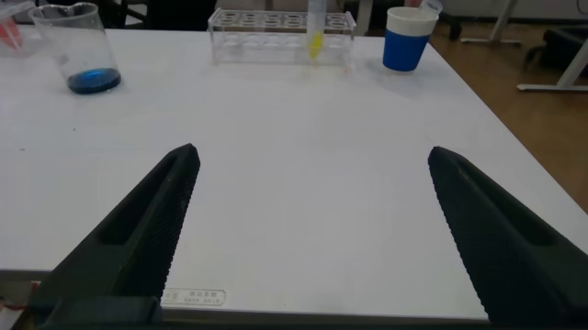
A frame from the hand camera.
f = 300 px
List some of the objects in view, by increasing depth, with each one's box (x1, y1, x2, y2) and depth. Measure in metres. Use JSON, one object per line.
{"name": "clear plastic beaker", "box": [29, 3, 121, 94], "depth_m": 0.393}
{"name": "blue and white cup", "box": [383, 7, 438, 72], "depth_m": 0.448}
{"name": "test tube with yellow liquid", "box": [307, 0, 327, 59], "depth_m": 0.477}

